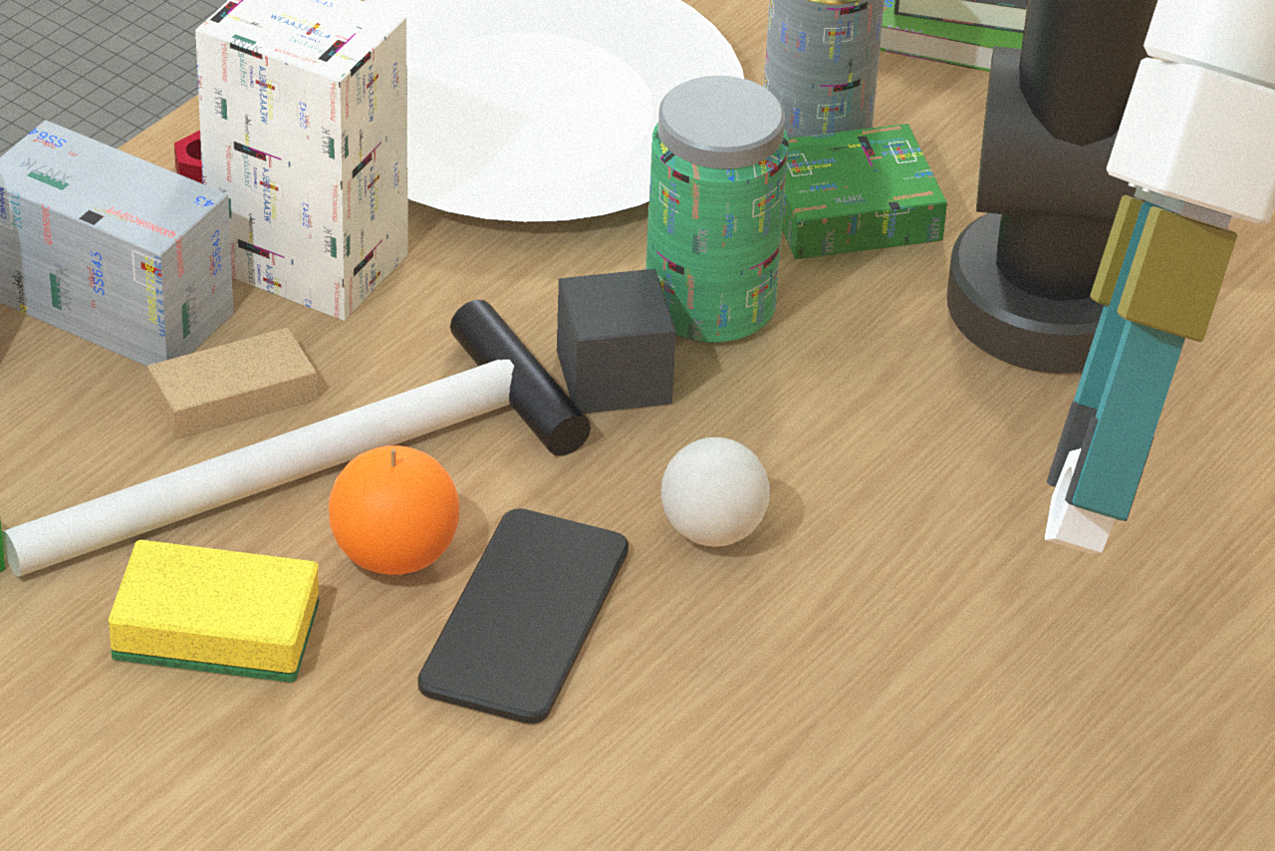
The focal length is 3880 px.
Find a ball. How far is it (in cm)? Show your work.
Pixel: (715, 491)
Opposite edges: (661, 491), (769, 491)
Apparent size = 769 - 661 = 108 px
Actual size ~ 5.6 cm
Distance from the camera = focal length * actual size / apparent size = 3880 * 5.6 / 108 = 201.2 cm
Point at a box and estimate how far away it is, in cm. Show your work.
Pixel: (860, 192)
Opposite edges: (784, 199), (935, 180)
Apparent size = sqrt((935 - 784)**2 + (199 - 180)**2) = 152 px
Actual size ~ 9.0 cm
Distance from the camera = focal length * actual size / apparent size = 3880 * 9.0 / 152 = 229.7 cm
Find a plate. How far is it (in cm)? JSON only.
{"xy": [544, 100], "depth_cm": 231.5}
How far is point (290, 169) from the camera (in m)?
2.11
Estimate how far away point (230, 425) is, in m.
2.09
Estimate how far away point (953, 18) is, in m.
2.37
